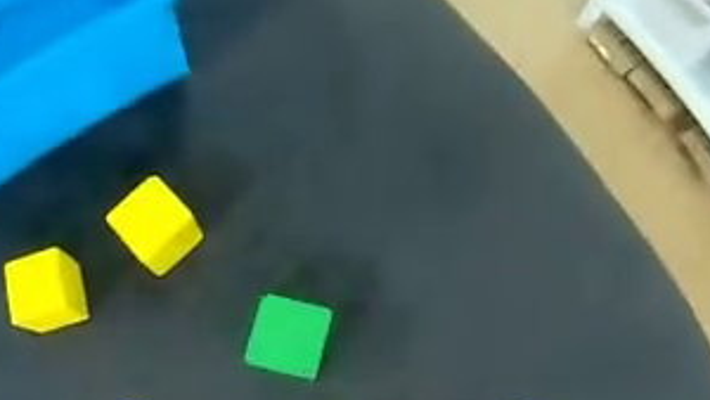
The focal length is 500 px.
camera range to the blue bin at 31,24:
11 inches.
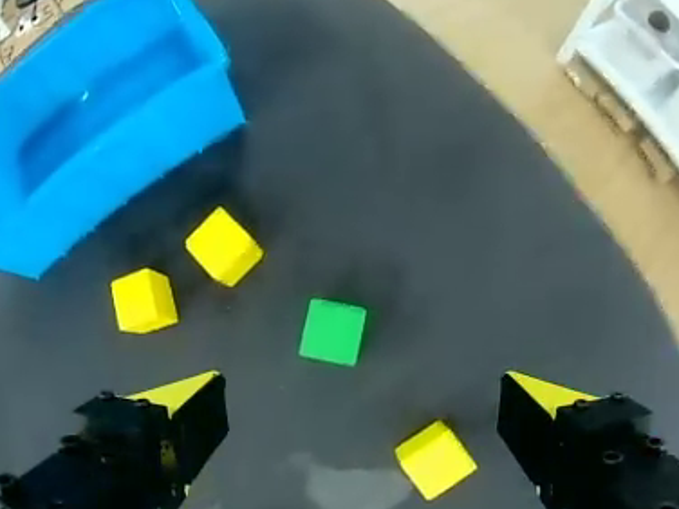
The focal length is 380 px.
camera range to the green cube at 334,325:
7 inches.
